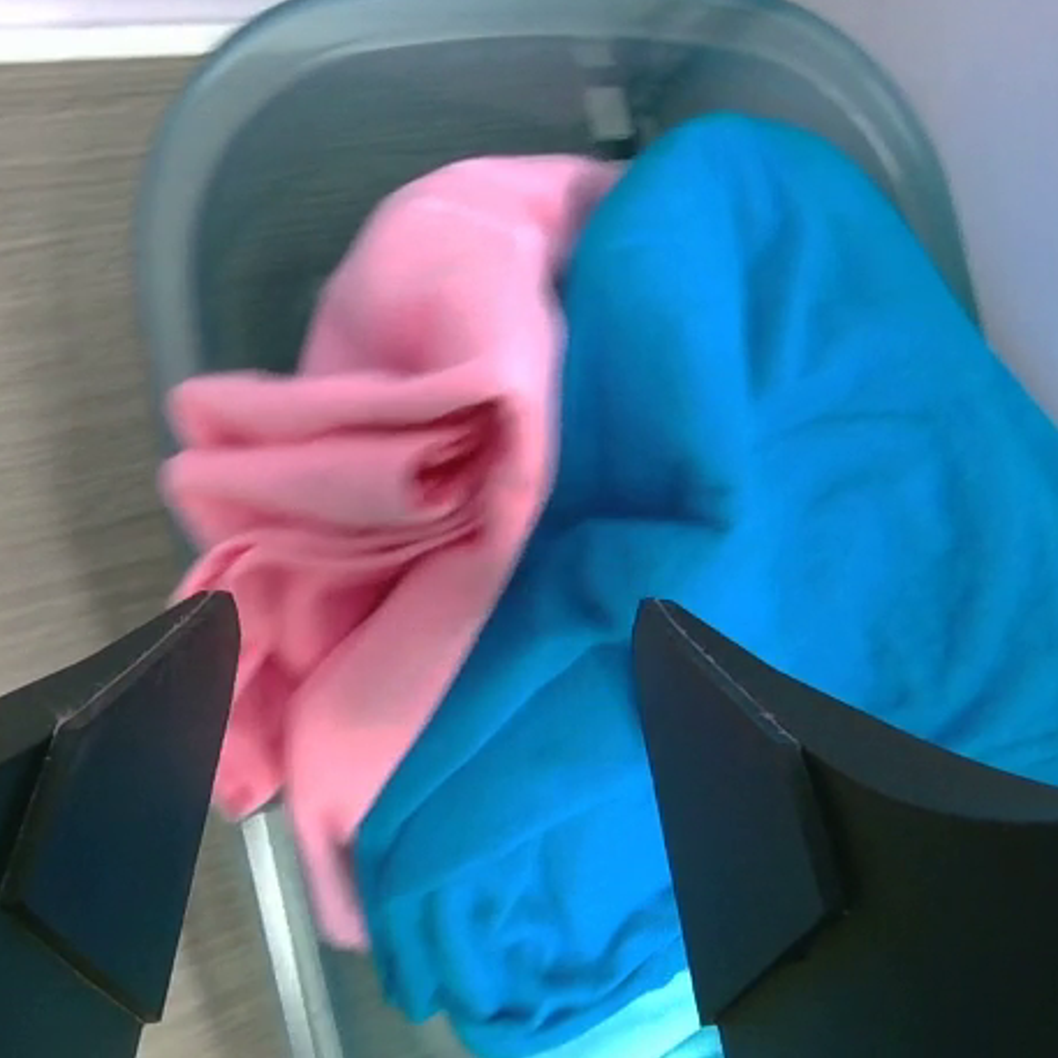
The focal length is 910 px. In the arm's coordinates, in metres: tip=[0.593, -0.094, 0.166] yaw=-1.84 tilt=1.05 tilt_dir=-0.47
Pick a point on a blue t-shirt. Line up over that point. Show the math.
Blue t-shirt: pixel (813, 464)
Going straight down, the gripper lands at: (381, 617)
Gap right in the image ≈ 0.116 m
Gap up in the image ≈ 0.041 m
Image right, in the arm's axes = (cos(yaw), sin(yaw)) = (cos(-1.84), sin(-1.84)) = (-0.266, -0.964)
Image up, in the arm's axes = (-sin(yaw), cos(yaw)) = (0.964, -0.266)
Move = gap right · image right + gap up · image up = 0.116 · (-0.266, -0.964) + 0.041 · (0.964, -0.266) = (0.009, -0.123) m
Target = tip + move = (0.593, -0.094) + (0.009, -0.123) = (0.602, -0.217) m
Distance to move = √(0.009² + (-0.123)²) = 0.123 m
Lined up to begin with (within 0.02 m)? 0.123 ≥ 0.02, so no
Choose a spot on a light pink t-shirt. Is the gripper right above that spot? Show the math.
Light pink t-shirt: pixel (376, 510)
Going straight down, the gripper lands at: (381, 617)
Gap right in the image ≈ -0.004 m
Gap up in the image ≈ 0.020 m
Image right, in the arm's axes = (cos(yaw), sin(yaw)) = (cos(-1.84), sin(-1.84)) = (-0.266, -0.964)
Image up, in the arm's axes = (-sin(yaw), cos(yaw)) = (0.964, -0.266)
Move = gap right · image right + gap up · image up = -0.004 · (-0.266, -0.964) + 0.020 · (0.964, -0.266) = (0.020, -0.001) m
Target = tip + move = (0.593, -0.094) + (0.020, -0.001) = (0.613, -0.095) m
Distance to move = √(0.020² + (-0.001)²) = 0.02002 m
Lined up (within 0.02 m)? 0.02002 ≥ 0.02, so no
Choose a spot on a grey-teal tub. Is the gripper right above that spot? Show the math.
Grey-teal tub: pixel (399, 21)
Going straight down, the gripper lands at: (381, 617)
Gap right in the image ≈ 0.009 m
Gap up in the image ≈ 0.148 m
Image right, in the arm's axes = (cos(yaw), sin(yaw)) = (cos(-1.84), sin(-1.84)) = (-0.266, -0.964)
Image up, in the arm's axes = (-sin(yaw), cos(yaw)) = (0.964, -0.266)
Move = gap right · image right + gap up · image up = 0.009 · (-0.266, -0.964) + 0.148 · (0.964, -0.266) = (0.140, -0.048) m
Target = tip + move = (0.593, -0.094) + (0.140, -0.048) = (0.733, -0.142) m
Distance to move = √(0.140² + (-0.048)²) = 0.148 m
Lined up (within 0.02 m)? 0.148 ≥ 0.02, so no
